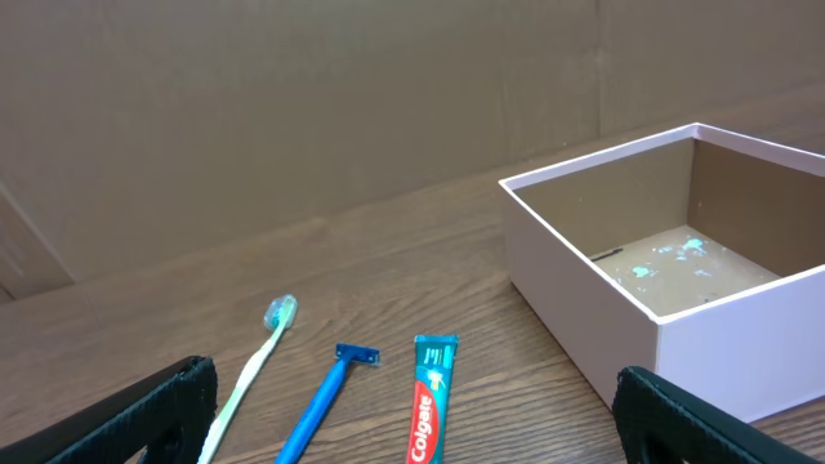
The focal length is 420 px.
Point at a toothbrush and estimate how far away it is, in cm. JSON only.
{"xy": [279, 316], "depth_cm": 41.0}
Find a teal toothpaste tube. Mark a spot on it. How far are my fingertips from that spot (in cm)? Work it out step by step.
Where the fingertips would meet: at (410, 381), depth: about 9.5 cm
Teal toothpaste tube: at (436, 347), depth: about 33.2 cm
Ahead = object depth - fingertip depth = 33.2 - 9.5 = 23.7 cm
Right of the fingertips: about 1.8 cm
Down from the fingertips: about 5.6 cm
Straight-line distance = sqrt(ahead^2 + right^2 + down^2) = sqrt(23.7^2 + 1.8^2 + 5.6^2) = 24.4 cm
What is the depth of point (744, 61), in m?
0.624
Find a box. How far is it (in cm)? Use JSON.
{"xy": [665, 227], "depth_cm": 40.3}
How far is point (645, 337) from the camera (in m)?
0.198
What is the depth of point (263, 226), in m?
0.606
